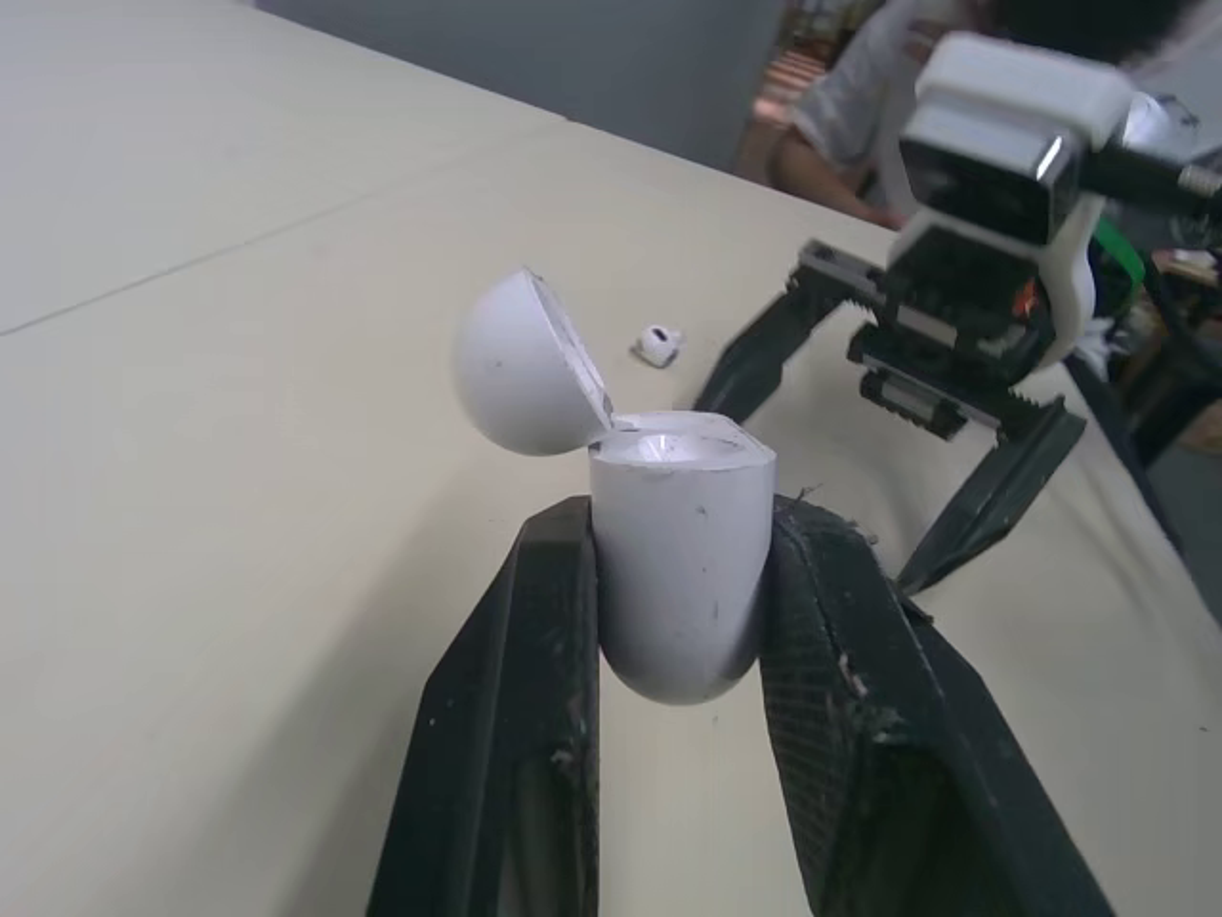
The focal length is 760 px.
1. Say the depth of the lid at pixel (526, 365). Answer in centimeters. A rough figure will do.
8 centimeters
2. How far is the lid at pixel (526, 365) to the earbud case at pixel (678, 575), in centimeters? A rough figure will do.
3 centimeters
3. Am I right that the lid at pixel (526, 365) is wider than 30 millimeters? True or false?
false
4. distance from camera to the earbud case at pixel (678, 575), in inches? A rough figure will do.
3 inches
